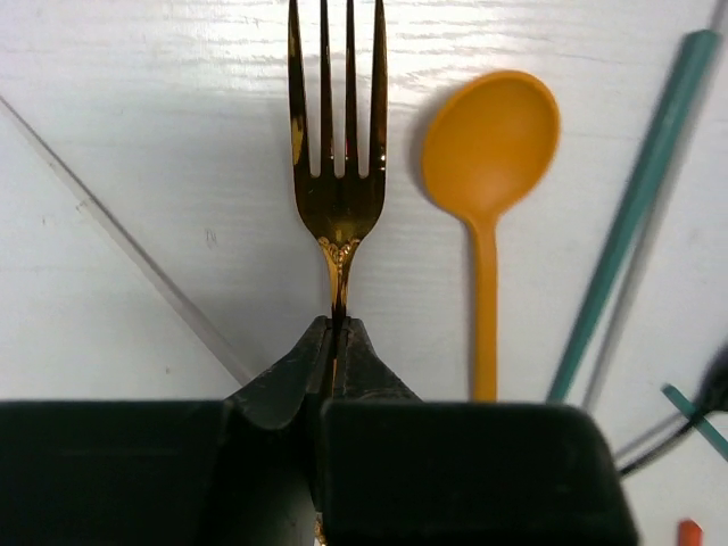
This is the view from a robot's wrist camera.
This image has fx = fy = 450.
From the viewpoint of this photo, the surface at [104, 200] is 0.136m away.
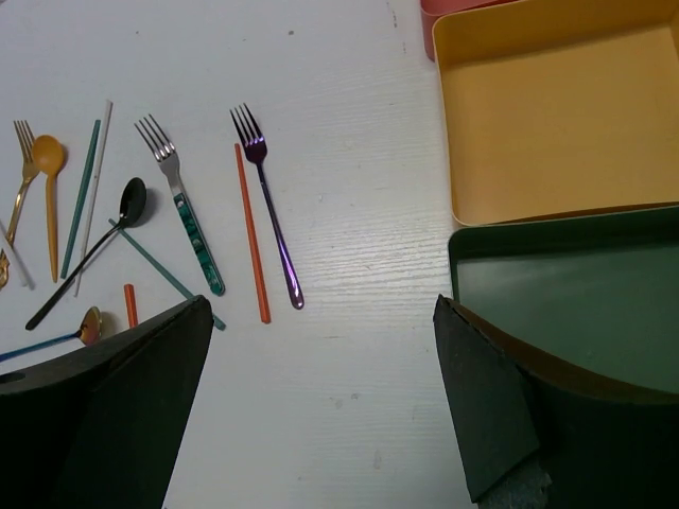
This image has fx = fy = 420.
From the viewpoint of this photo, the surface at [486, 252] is 0.342m away.
